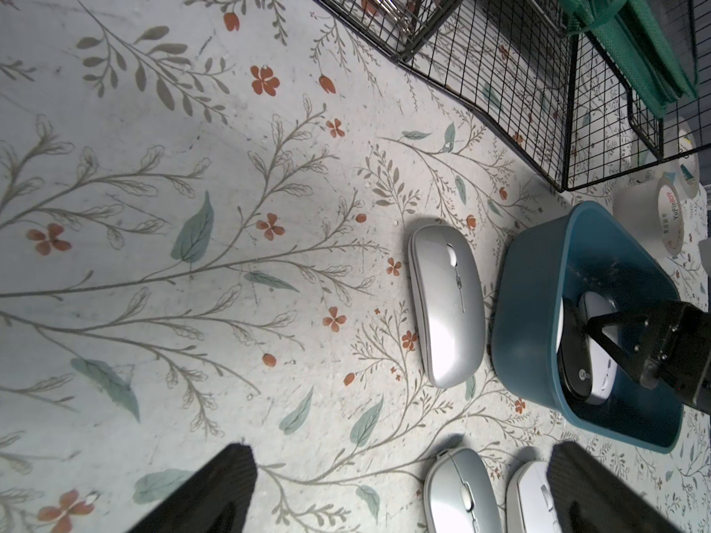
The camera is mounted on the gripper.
Straight-line range from the fingertips to the black mouse @ (576, 358): 24.8cm.
The dark teal storage box @ (522, 311) sits 17.3cm from the gripper's fingertips.
